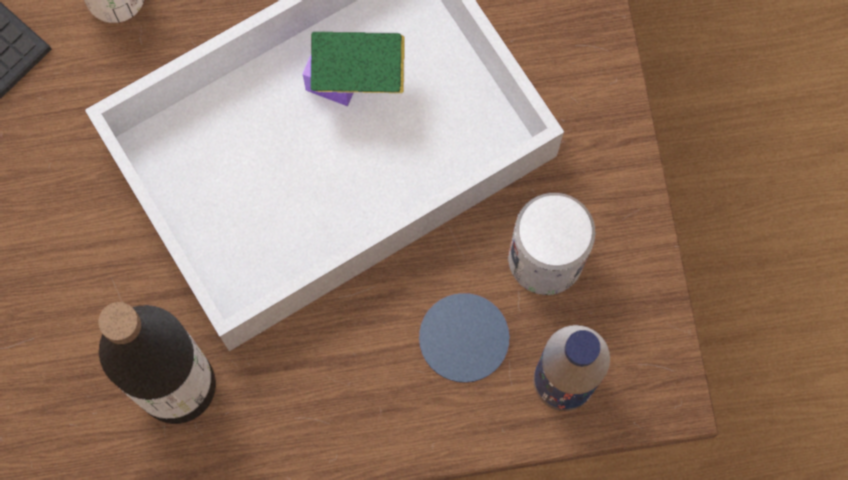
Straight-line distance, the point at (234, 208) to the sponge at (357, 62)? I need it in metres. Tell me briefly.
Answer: 0.19 m or so.
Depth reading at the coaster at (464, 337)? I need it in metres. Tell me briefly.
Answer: About 1.47 m.
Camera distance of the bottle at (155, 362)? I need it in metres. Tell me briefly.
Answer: About 1.25 m from the camera.
